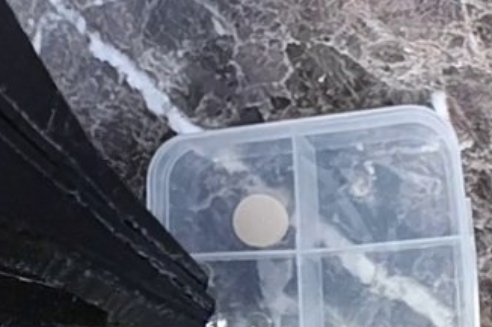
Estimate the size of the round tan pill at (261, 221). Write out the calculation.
Actual size ~ 1.4 cm
Opposite edges: (233, 221), (289, 221)
Apparent size = 289 - 233 = 56 px
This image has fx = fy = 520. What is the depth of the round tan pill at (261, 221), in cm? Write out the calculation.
Depth = focal length * actual size / apparent size = 520 * 1.4 / 56 = 13.0 cm
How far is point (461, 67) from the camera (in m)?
0.117
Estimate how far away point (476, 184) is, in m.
0.108
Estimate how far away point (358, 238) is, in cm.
11.3
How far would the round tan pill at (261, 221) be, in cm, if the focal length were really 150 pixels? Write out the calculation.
Depth = focal length * actual size / apparent size = 150 * 1.4 / 56 = 3.8 cm
